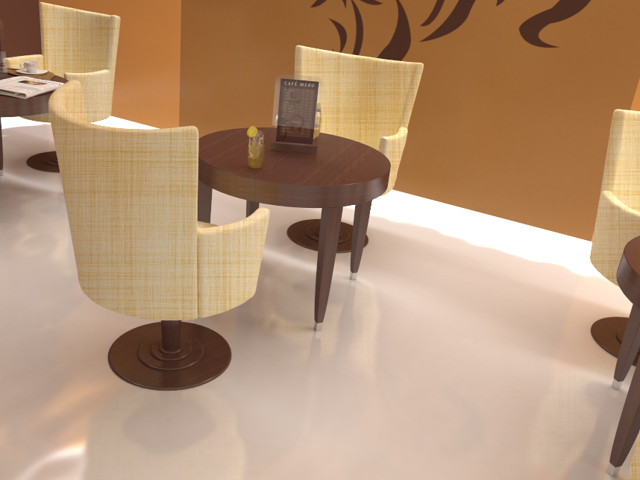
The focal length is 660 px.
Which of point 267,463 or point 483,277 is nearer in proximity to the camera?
point 267,463

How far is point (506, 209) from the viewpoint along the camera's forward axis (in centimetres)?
413

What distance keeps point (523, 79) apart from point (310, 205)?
6.28 ft

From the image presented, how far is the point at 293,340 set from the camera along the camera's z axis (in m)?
2.78

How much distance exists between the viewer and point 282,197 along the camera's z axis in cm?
256

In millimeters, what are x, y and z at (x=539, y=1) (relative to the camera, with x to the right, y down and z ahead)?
(1205, -1309, 3692)

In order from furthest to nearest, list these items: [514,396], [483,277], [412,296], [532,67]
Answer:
[532,67] > [483,277] > [412,296] > [514,396]

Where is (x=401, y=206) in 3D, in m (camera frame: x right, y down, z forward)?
(0.55, -0.22, 4.46)

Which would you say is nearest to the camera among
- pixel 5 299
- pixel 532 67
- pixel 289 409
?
pixel 289 409

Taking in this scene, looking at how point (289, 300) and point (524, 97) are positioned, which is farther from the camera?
point (524, 97)

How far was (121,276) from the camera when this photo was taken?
6.86 feet

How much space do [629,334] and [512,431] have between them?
65 cm

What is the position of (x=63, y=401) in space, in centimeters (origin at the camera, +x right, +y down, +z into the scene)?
(-89, 56, 226)

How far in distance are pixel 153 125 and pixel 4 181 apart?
1449mm

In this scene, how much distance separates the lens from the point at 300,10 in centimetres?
438

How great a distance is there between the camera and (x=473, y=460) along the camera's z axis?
7.29 feet

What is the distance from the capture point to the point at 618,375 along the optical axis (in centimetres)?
268

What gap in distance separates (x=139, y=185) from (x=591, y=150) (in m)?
2.81

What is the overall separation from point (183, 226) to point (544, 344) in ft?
5.90

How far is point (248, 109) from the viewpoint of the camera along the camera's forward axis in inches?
189

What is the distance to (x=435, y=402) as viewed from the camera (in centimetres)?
249

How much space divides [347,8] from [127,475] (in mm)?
3222

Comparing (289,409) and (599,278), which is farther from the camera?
(599,278)
